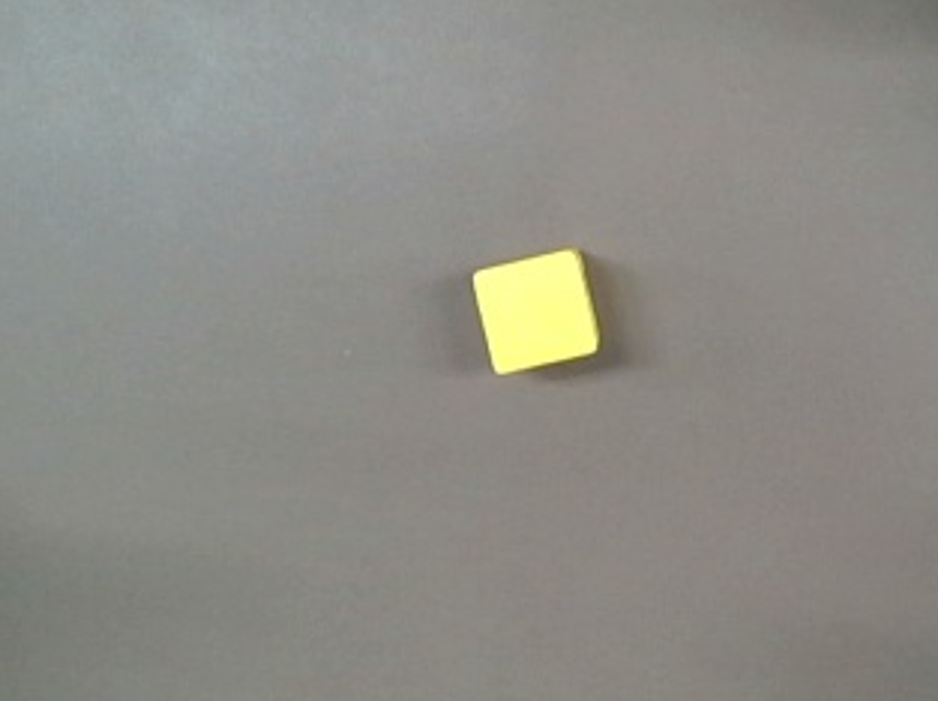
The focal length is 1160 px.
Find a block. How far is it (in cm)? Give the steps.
Location: (534, 313)
Endpoints: (480, 327), (597, 302)
Apparent span = √((597 − 480)² + (327 − 302)²) = 120 px
True span ≈ 5.6 cm
Depth = focal length × true span ÷ apparent span = 1160 × 5.6 ÷ 120 = 54.1 cm
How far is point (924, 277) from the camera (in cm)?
58.1
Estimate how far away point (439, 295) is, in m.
0.591
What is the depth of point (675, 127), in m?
0.580
